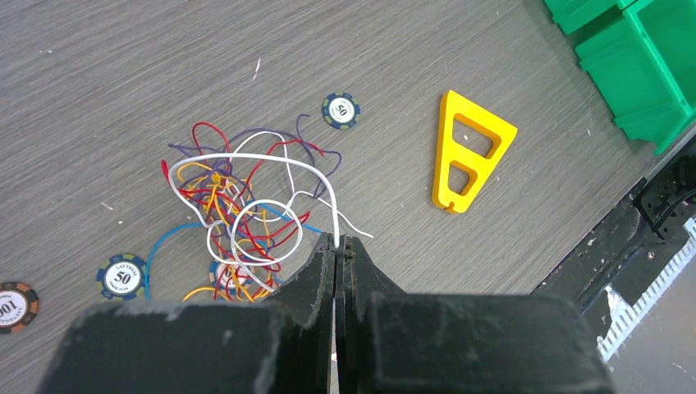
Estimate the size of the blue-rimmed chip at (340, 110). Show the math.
Actual span ~ 4.0 cm
Opposite edges: (327, 97), (354, 124)
Span in the image = sqrt((354 - 327)**2 + (124 - 97)**2) = 38 px
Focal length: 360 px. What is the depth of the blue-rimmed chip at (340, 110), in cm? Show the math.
Distance = focal length * actual span / span in the image = 360 * 4.0 / 38 = 37.9 cm
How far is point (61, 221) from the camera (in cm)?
29.6
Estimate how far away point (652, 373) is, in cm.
43.9
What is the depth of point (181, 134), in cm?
32.9
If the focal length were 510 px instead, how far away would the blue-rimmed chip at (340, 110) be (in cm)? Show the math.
Distance = focal length * actual span / span in the image = 510 * 4.0 / 38 = 53.7 cm
